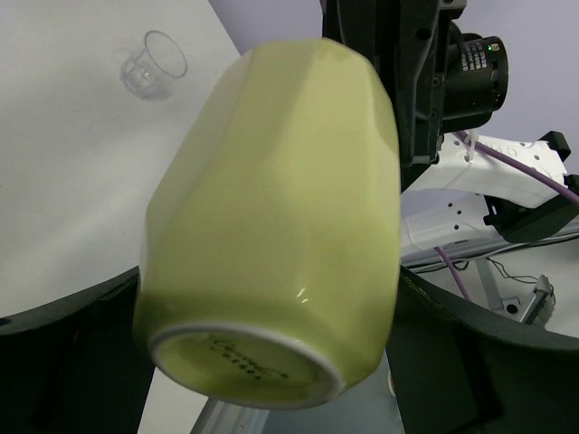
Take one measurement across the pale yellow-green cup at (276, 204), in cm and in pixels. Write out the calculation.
Real size ≈ 11.9 cm
Edge pixels: (253, 406), (296, 41)
Apparent size = sqrt((296 - 253)^2 + (406 - 41)^2) = 368 px
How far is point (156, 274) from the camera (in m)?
0.076
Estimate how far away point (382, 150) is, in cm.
10.7
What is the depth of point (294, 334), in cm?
7.0
